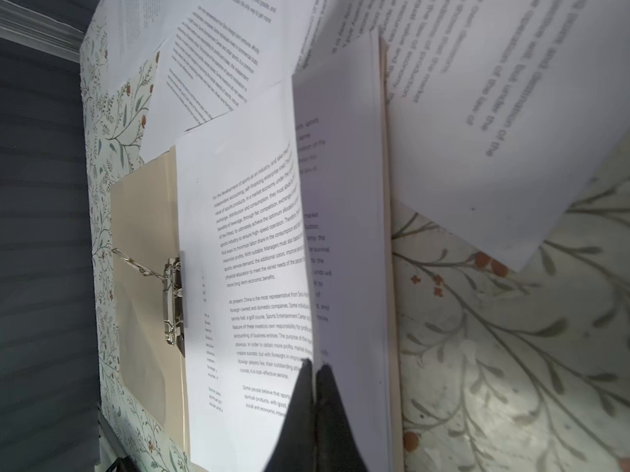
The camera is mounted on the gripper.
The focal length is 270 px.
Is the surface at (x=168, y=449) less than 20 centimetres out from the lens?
No.

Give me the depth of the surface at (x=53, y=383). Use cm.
The surface at (x=53, y=383) sits about 54.5 centimetres away.

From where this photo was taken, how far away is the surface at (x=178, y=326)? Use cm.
Roughly 28.0 centimetres.

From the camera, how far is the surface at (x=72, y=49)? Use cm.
Roughly 55.9 centimetres from the viewpoint.

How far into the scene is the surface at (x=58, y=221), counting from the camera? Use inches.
Depth: 21.6 inches.

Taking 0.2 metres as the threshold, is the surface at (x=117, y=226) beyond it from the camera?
Yes.

